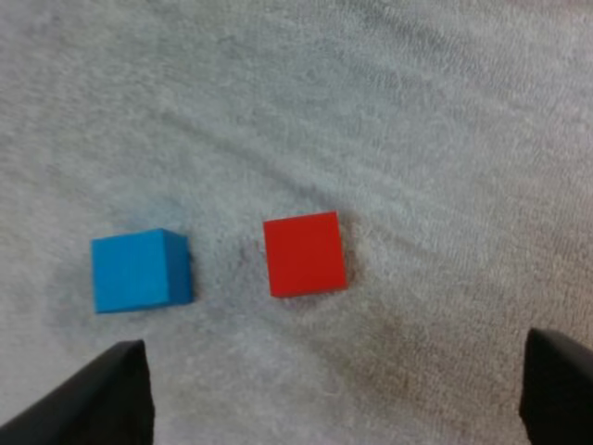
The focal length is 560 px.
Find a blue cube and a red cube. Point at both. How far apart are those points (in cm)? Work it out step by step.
Blue cube: pixel (141, 269), depth ~ 28.5 cm
Red cube: pixel (303, 245), depth ~ 28.6 cm
Difference in the image plane ~ 8.2 cm
Depth difference = 28.6 - 28.5 = 0.1 cm
Total distance = sqrt(difference in the image plane**2 + depth difference**2) = sqrt(8.2**2 + 0.1**2) = 8.2 cm
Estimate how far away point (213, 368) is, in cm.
31.1
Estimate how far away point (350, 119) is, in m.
0.326
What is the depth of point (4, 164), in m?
0.343
